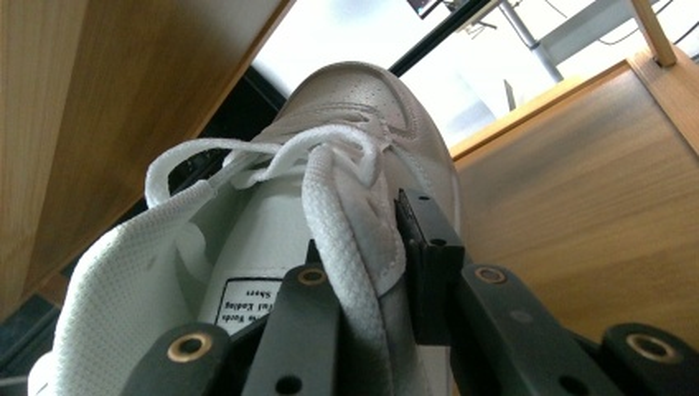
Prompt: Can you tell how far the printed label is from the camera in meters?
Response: 0.106 m.

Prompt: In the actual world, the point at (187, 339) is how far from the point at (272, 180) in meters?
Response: 0.097 m.

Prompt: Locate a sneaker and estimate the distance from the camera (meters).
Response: (330, 165), 0.097 m

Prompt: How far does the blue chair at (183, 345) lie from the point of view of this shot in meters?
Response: Not in this picture.

